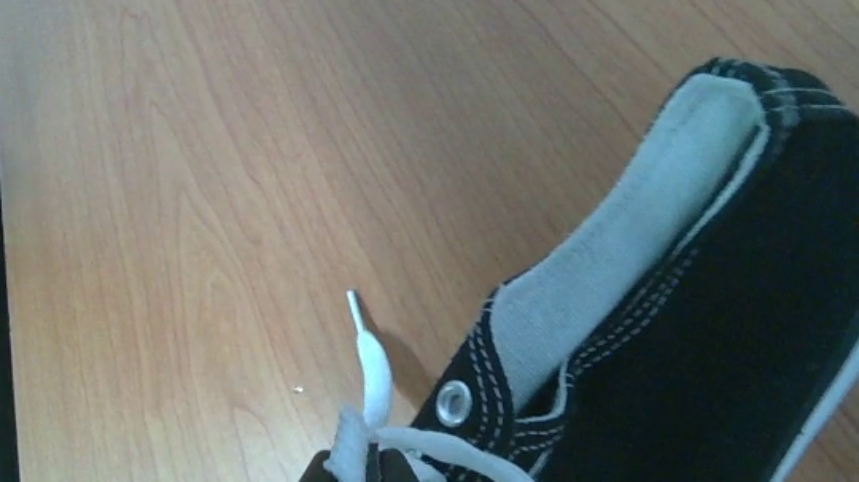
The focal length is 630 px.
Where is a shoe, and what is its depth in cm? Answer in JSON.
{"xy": [656, 373], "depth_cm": 14.1}
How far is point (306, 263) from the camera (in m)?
0.24
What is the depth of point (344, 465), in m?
0.08
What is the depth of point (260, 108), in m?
0.28
